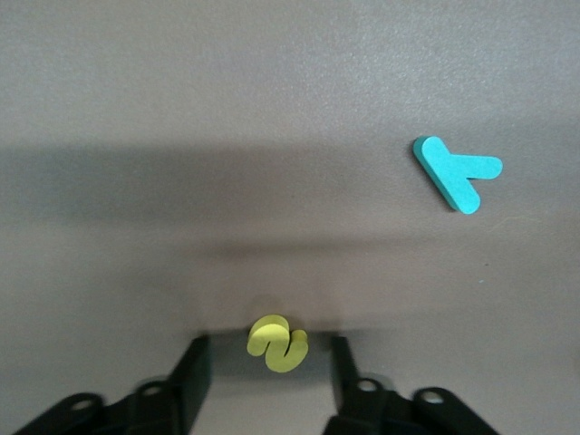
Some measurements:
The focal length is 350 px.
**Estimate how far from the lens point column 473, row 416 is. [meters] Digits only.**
0.097

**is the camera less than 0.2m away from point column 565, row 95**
yes

